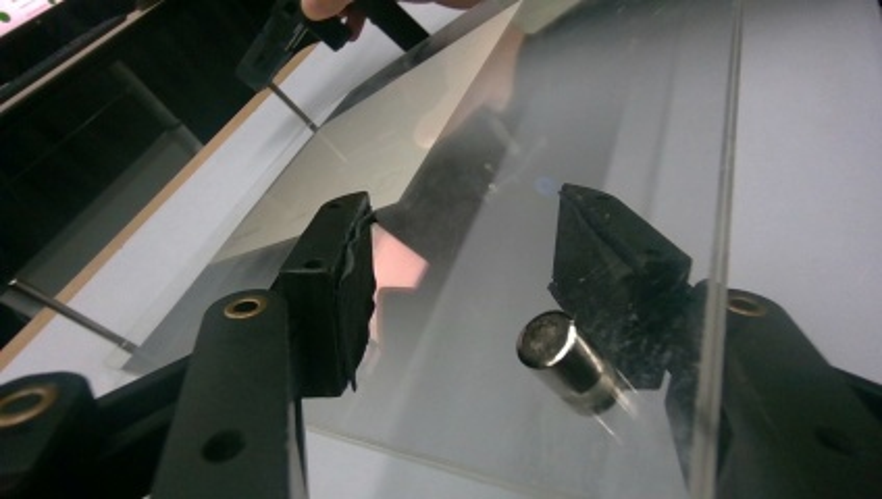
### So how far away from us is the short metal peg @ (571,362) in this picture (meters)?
0.084 meters

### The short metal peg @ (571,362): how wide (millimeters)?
11 millimeters

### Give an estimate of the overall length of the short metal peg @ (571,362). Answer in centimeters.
2.2 centimeters

